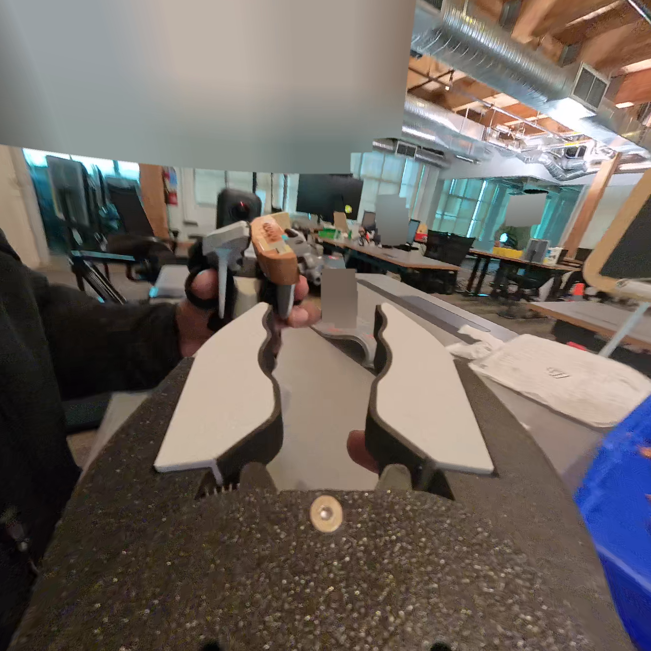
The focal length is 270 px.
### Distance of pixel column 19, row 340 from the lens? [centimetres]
around 20 cm

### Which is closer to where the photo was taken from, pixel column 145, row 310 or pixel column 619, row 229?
pixel column 145, row 310

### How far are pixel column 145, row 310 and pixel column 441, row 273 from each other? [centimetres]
around 311 cm

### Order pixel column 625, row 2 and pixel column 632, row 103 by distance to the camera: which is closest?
pixel column 625, row 2

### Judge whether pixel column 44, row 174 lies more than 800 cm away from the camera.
no

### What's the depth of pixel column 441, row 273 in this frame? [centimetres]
around 299 cm

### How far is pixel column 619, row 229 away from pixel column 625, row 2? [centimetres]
around 463 cm

